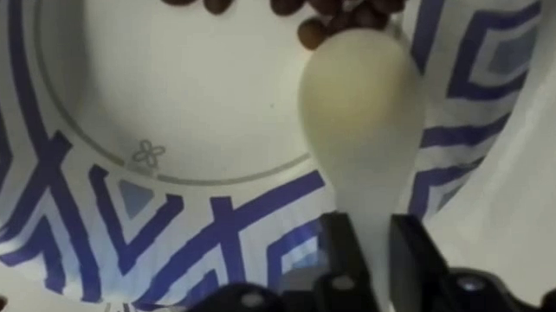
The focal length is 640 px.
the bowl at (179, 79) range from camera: 18 cm
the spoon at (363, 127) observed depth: 17 cm
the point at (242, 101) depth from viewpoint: 18 cm
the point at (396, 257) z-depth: 16 cm
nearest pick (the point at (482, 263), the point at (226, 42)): the point at (226, 42)
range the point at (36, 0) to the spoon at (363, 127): 9 cm
